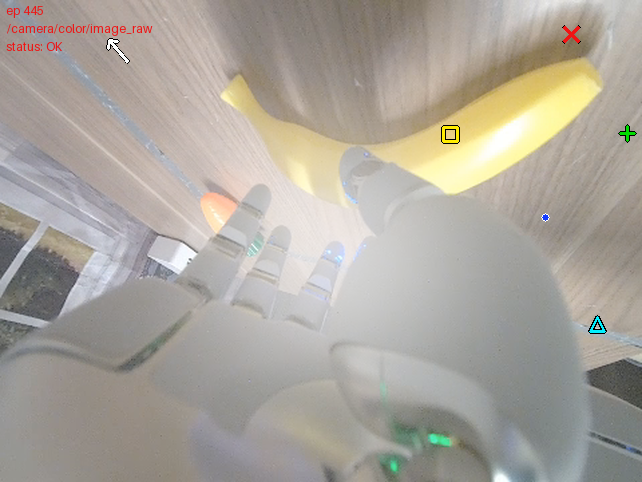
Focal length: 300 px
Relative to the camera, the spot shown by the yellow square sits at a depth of 140 millimetres.
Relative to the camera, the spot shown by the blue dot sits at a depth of 184 millimetres.
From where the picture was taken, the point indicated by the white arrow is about 193 millimetres away.
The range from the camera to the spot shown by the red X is 107 millimetres.
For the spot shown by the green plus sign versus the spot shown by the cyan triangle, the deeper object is the spot shown by the cyan triangle.
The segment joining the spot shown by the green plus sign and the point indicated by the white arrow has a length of 282 millimetres.
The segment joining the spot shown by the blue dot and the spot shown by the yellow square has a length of 95 millimetres.
